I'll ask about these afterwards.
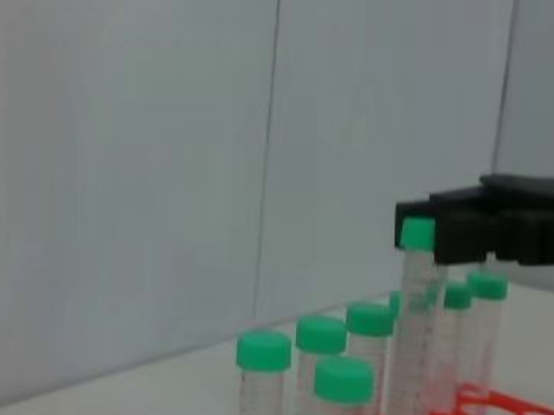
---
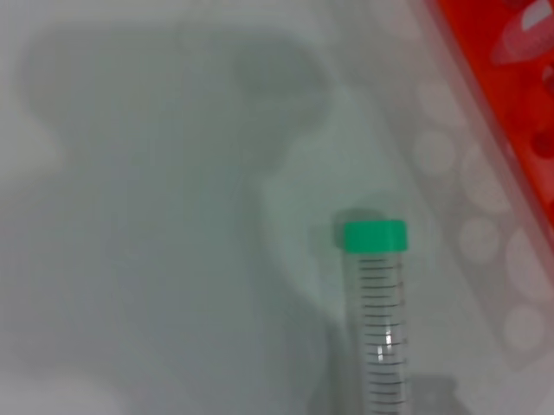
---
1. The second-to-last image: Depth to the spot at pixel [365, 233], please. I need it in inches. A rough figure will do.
33 inches, roughly.
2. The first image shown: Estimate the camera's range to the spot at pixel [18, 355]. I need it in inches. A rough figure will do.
Somewhere near 22 inches.
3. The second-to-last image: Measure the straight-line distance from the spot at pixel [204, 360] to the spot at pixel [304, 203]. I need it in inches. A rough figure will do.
Roughly 7 inches in a straight line.
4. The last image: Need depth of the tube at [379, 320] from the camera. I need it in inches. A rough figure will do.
About 7 inches.
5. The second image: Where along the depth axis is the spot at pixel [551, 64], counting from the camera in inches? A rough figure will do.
It's about 7 inches away.
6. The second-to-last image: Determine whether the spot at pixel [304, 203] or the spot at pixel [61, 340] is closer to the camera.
The spot at pixel [61, 340].
